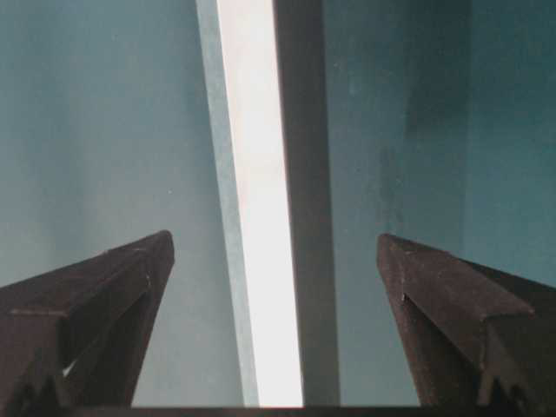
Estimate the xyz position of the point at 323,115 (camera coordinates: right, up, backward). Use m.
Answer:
(0.018, 0.036, -0.204)

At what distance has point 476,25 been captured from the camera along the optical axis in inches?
7.56

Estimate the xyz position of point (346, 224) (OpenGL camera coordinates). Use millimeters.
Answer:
(28, -3, -218)

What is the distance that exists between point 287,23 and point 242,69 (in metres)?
0.02

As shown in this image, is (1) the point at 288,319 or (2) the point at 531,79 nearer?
(2) the point at 531,79

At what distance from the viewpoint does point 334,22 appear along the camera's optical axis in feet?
0.63

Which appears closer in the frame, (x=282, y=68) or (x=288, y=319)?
(x=282, y=68)

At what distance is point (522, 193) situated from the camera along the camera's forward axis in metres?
0.21

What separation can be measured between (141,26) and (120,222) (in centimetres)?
7.4

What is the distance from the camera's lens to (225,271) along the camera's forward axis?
22.7cm

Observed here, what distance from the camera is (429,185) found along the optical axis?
0.21 m

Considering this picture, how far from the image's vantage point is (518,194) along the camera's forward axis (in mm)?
212

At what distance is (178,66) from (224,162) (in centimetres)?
3.8

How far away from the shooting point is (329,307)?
0.23 m

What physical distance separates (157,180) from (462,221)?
0.12m

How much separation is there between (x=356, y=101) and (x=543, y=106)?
0.217 feet

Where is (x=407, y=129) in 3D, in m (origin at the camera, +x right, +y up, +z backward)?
(0.048, 0.032, -0.205)

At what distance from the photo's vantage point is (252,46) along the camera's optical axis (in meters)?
0.20

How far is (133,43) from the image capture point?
19.7 centimetres
